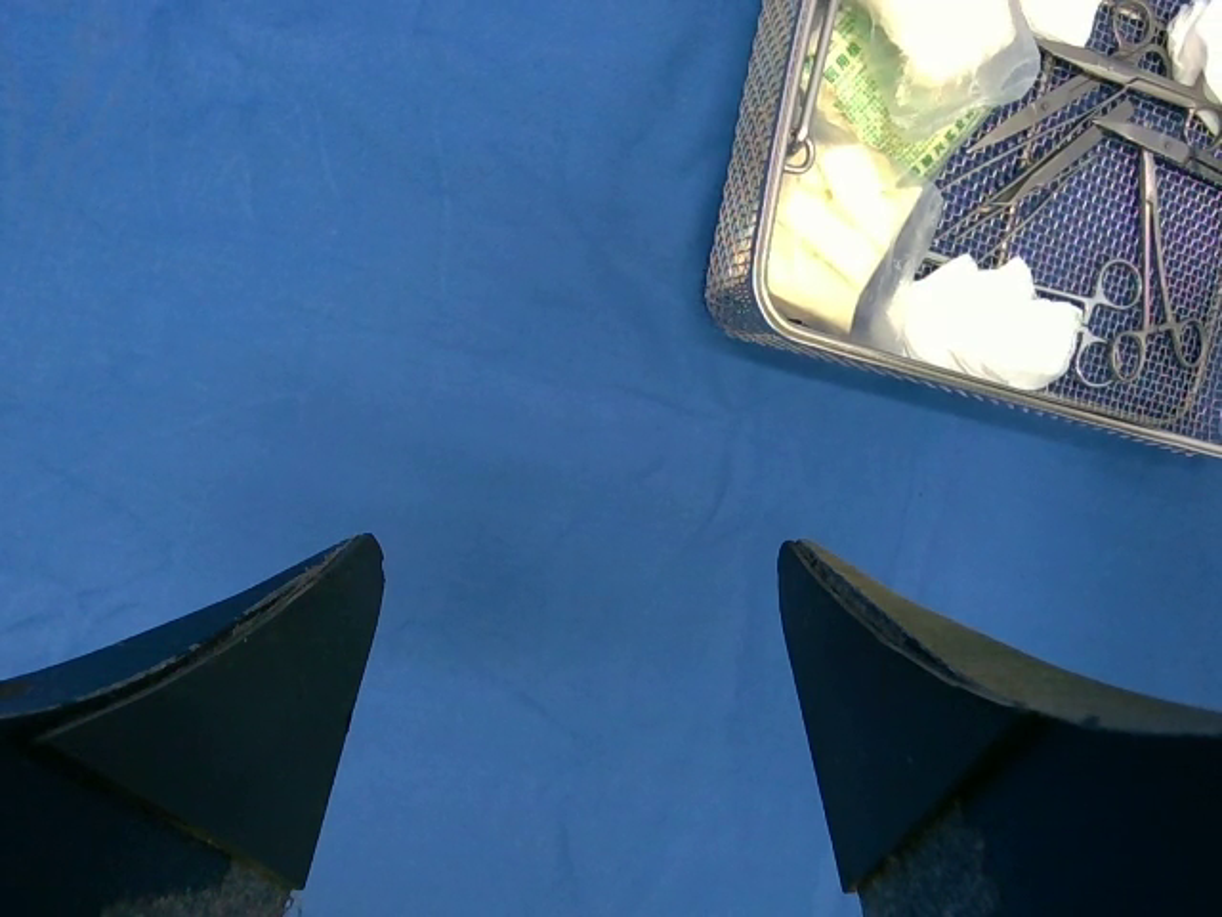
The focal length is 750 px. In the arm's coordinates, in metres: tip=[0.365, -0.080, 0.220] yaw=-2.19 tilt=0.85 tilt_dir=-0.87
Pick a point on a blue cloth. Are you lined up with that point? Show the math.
Blue cloth: at (354, 266)
Going straight down, the gripper lands at: (482, 474)
Error right in the picture ≈ -0.055 m
Error up in the picture ≈ 0.090 m
Picture right, in the arm's axes = (cos(yaw), sin(yaw)) = (cos(-2.19), sin(-2.19)) = (-0.580, -0.814)
Picture up, in the arm's axes = (-sin(yaw), cos(yaw)) = (0.814, -0.580)
Move = error right × picture right + error up × picture up = -0.055 × (-0.580, -0.814) + 0.090 × (0.814, -0.580) = (0.105, -0.007) m
Target = tip + move = (0.365, -0.080) + (0.105, -0.007) = (0.470, -0.087) m
Distance to move = √(0.105² + (-0.007)²) = 0.105 m
Lined up (within 0.02 m)? 0.105 ≥ 0.02, so no
